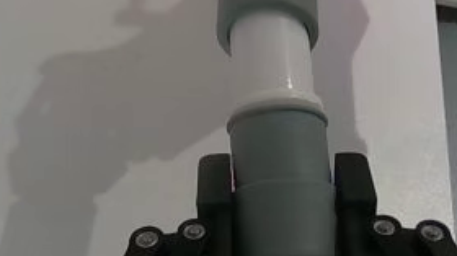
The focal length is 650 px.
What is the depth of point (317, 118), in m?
0.174
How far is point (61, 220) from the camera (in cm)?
25.4
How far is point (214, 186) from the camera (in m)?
0.164
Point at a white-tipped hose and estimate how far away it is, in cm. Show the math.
Location: (271, 61)
Edge pixels: (233, 65), (311, 61)
Size in the image = √((311 − 233)² + (65 − 61)²) = 78 px
Actual size ≈ 2.2 cm
Distance = focal length × actual size / size in the image = 650 × 2.2 / 78 = 18.3 cm
